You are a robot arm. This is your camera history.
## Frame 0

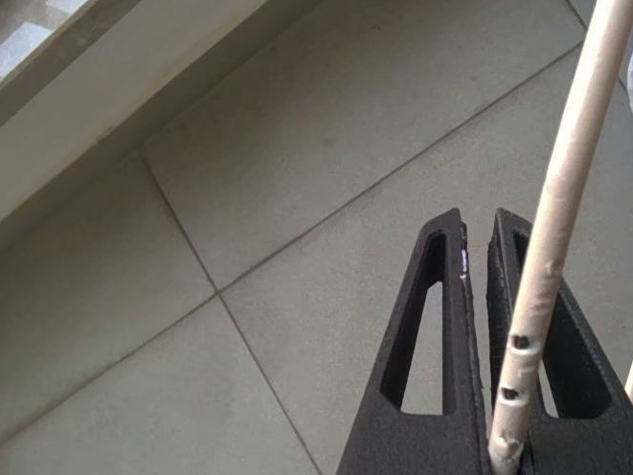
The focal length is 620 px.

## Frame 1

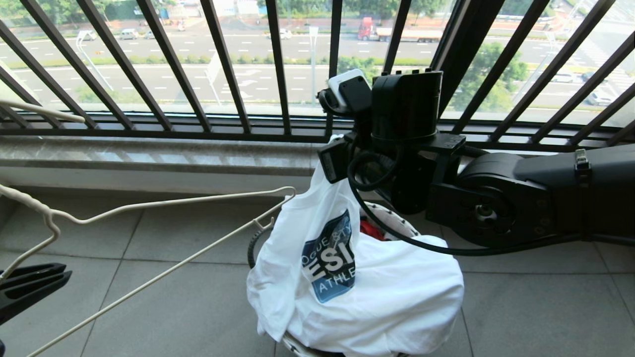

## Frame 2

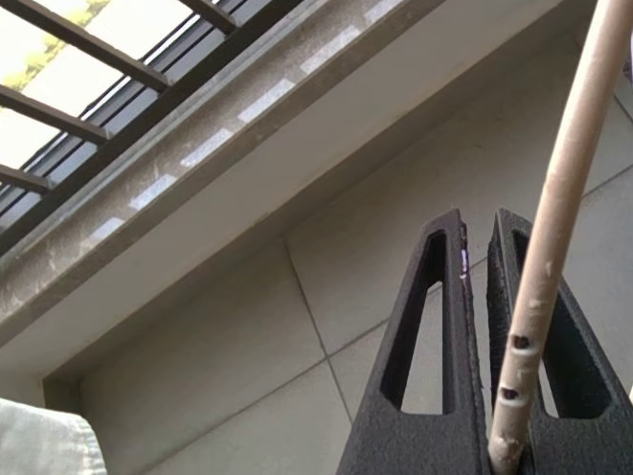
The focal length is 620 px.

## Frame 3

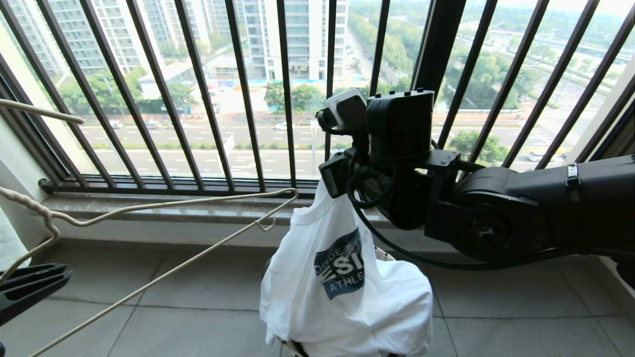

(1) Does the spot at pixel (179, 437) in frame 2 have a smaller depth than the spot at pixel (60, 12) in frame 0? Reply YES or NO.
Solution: NO.
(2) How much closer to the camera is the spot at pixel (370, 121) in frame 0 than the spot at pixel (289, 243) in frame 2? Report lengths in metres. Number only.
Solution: 0.341
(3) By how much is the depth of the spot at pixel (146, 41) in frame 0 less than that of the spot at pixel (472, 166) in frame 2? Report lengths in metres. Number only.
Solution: 0.226
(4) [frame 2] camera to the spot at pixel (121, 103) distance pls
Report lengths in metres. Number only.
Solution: 0.998
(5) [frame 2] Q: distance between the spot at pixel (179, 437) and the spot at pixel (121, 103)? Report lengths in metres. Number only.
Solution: 0.630
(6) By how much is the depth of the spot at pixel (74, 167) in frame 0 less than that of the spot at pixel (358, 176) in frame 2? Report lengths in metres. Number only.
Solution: 0.146
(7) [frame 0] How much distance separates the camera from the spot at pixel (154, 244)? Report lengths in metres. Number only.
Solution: 0.989
